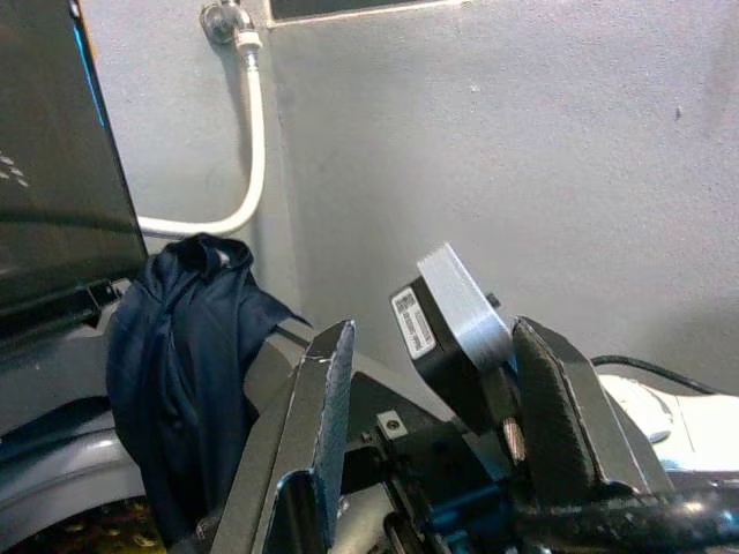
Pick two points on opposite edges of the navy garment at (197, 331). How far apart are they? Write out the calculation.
Actual size ≈ 24.4 cm
Edge pixels: (144, 484), (230, 240)
Size in pixels = √((230 - 144)² + (484 - 240)²) = 259 px
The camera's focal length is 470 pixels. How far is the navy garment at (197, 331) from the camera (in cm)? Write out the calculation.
Depth = focal length × actual size / size in pixels = 470 × 24.4 / 259 = 44.3 cm
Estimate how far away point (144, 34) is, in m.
0.606
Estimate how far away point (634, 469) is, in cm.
6.7
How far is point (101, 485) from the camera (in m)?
0.487
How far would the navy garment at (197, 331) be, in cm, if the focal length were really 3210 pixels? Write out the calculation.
Depth = focal length × actual size / size in pixels = 3210 × 24.4 / 259 = 302.4 cm
